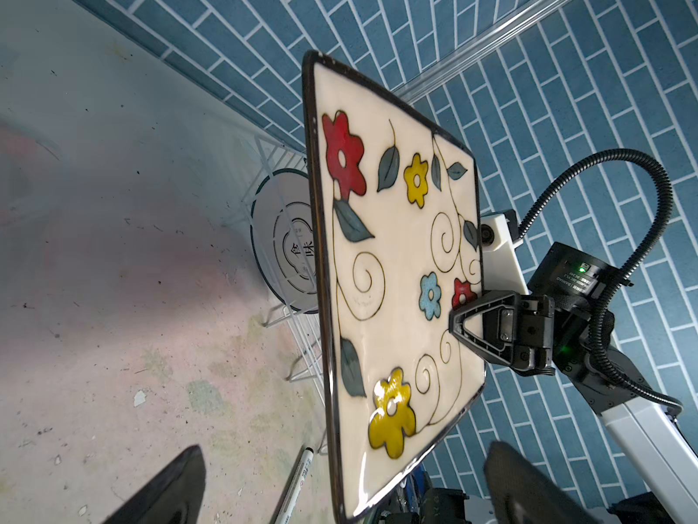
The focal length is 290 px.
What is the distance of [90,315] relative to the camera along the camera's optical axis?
0.231 m

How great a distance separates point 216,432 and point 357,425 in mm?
223

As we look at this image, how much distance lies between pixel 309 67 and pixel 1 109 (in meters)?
0.282

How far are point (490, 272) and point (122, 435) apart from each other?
0.346m

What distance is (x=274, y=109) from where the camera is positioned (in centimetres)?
65.0

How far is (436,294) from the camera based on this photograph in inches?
8.51

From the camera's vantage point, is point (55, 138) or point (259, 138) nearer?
point (55, 138)

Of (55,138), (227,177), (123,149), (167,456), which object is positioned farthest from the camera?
(227,177)

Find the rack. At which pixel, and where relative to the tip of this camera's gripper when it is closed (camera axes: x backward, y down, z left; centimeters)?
[281,149], offset (-59.0, -29.1, 15.1)

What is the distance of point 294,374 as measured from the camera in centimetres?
42.9

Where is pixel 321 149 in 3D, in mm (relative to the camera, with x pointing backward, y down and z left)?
(-130, -45, 12)

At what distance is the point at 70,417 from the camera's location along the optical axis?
0.196 meters

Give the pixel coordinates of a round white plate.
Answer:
(285,240)

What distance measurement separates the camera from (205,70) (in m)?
0.505

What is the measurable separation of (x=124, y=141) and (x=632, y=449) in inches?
23.98

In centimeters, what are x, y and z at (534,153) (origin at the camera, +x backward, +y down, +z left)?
(-67.1, -21.9, -40.7)

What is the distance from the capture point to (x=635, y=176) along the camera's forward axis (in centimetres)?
60.3

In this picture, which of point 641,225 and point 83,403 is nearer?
point 83,403

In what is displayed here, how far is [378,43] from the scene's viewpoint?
598mm

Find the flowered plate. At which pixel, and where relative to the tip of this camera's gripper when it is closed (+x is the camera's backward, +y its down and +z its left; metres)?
(391, 280), offset (-0.083, -0.047, -0.027)
